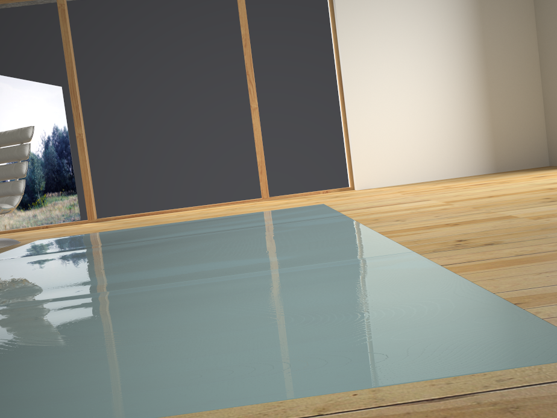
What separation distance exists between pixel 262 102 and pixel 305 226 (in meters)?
2.84

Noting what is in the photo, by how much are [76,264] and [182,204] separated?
9.85 ft

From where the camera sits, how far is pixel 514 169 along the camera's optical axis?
227 inches

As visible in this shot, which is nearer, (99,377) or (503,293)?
(99,377)

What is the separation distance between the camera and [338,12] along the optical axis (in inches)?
218

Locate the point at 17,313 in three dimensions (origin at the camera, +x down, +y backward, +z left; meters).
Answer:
(0.35, -1.82, 0.89)

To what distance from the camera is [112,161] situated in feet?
18.7

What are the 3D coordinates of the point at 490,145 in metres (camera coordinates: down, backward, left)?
(-0.69, -5.74, -2.28)

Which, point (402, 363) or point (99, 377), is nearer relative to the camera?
point (402, 363)

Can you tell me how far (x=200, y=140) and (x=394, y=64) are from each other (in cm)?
221

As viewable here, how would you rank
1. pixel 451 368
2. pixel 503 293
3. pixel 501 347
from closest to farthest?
pixel 451 368, pixel 501 347, pixel 503 293

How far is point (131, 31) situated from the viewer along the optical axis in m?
5.59

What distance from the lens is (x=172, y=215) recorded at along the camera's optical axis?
535cm

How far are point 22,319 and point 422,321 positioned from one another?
4.09 ft

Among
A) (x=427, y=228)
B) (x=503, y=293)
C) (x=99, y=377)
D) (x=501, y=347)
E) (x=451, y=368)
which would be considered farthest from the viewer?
(x=427, y=228)

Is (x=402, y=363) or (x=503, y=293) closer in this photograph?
(x=402, y=363)

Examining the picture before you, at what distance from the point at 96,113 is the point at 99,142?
303mm

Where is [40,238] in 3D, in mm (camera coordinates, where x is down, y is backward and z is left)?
(254, -4584, 2047)

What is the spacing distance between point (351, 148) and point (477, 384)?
4933 millimetres

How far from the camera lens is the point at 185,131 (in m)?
5.71

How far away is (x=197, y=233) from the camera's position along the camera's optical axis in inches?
138

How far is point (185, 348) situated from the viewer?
1.24 m

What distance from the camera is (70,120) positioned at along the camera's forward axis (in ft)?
18.5
